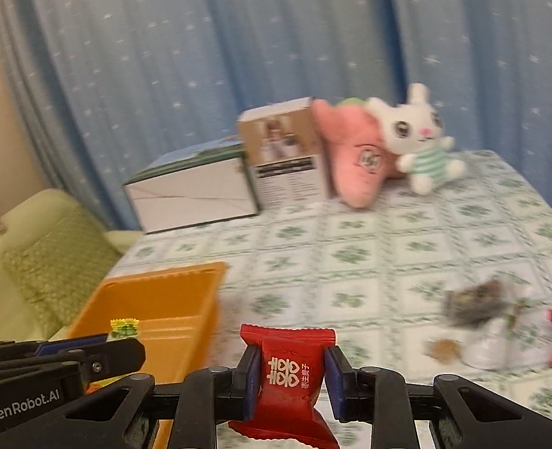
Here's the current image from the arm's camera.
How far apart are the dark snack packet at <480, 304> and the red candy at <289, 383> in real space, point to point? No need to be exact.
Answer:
27 cm
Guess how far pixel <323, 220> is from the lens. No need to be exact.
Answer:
60 cm
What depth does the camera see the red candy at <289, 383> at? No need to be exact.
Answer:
12 cm
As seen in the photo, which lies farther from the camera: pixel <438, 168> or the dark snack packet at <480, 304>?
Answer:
Pixel <438, 168>
